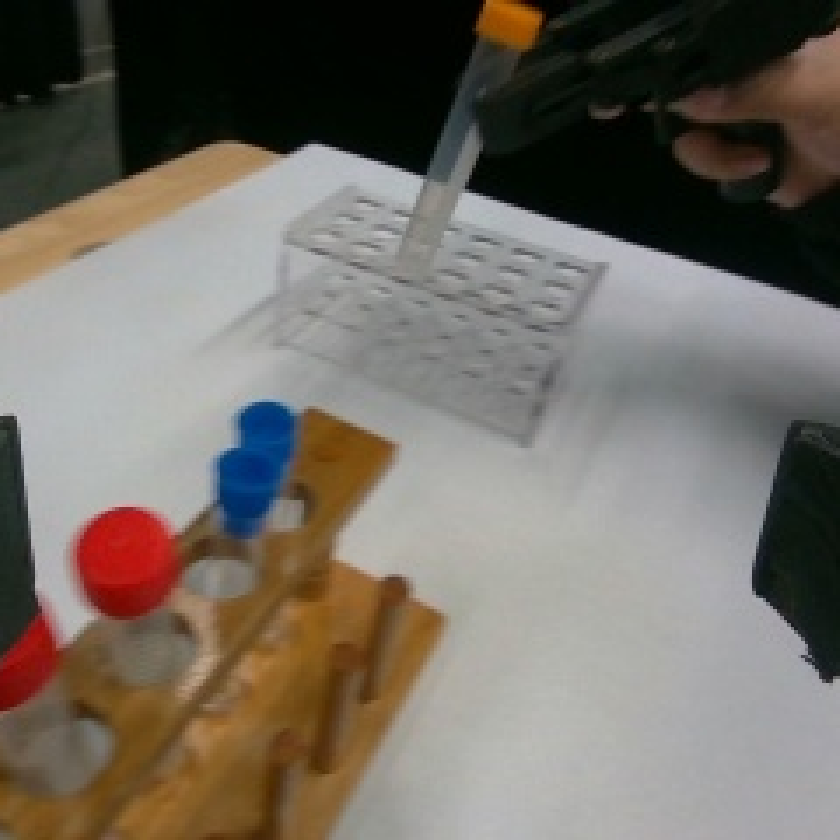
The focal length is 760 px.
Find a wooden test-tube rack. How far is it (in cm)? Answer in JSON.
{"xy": [246, 768], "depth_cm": 23.6}
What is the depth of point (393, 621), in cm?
22.8
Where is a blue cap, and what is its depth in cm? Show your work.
Location: (246, 467)
Edges: (248, 449), (248, 537)
Apparent size = 537 − 449 = 88 px
Physical size ≈ 2.2 cm
Distance = focal length × physical size ÷ apparent size = 760 × 2.2 ÷ 88 = 19.0 cm
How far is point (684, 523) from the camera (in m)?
0.36
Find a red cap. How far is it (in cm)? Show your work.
Location: (124, 544)
Edges: (111, 513), (143, 610)
Apparent size = √((143 − 111)² + (610 − 513)²) = 102 px
Physical size ≈ 2.1 cm
Distance = focal length × physical size ÷ apparent size = 760 × 2.1 ÷ 102 = 15.6 cm
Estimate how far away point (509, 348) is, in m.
0.36
